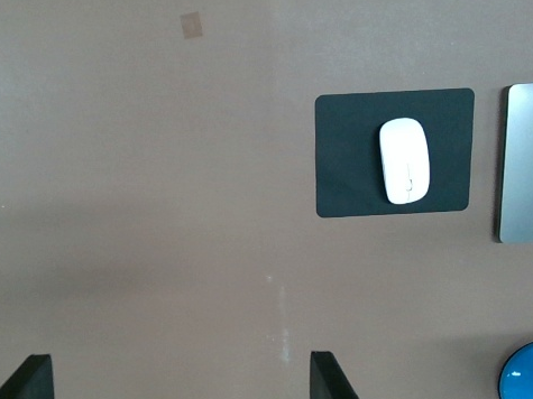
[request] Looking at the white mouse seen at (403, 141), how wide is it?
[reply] Probably around 0.058 metres.
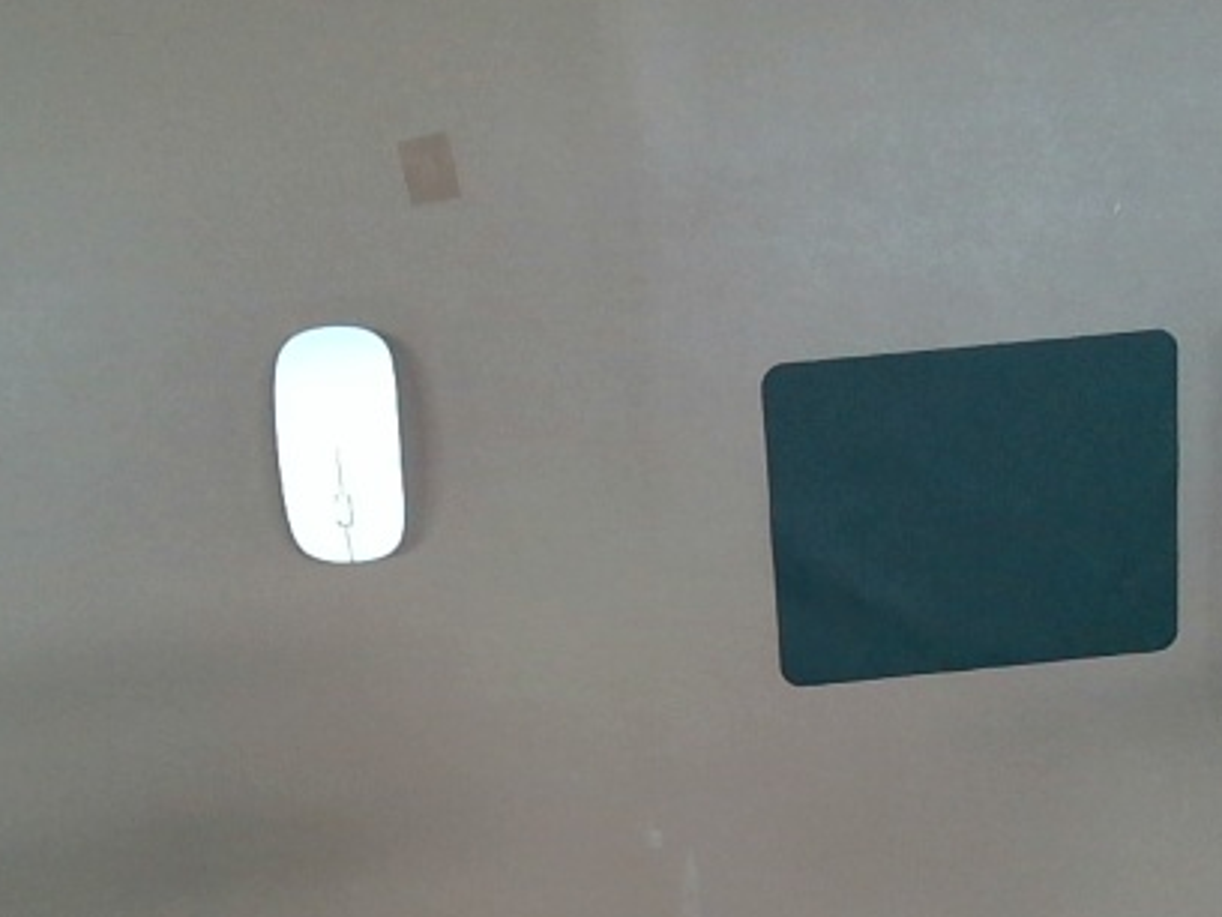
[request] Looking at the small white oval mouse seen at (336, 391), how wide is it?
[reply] Probably around 0.060 metres.
